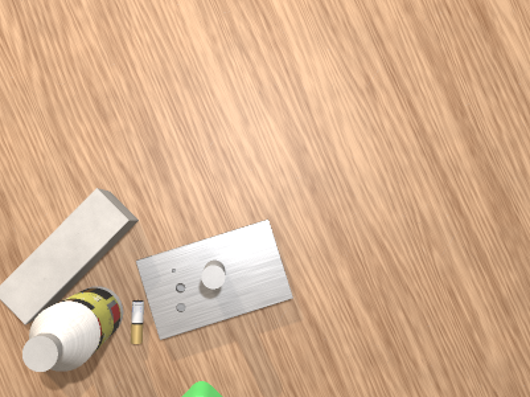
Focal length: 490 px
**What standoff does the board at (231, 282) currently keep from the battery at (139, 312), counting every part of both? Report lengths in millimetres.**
7 millimetres.

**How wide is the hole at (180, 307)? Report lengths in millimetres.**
11 millimetres.

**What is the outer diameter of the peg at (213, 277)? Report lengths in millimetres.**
25 millimetres.

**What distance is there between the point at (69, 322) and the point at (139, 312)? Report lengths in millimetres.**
141 millimetres.

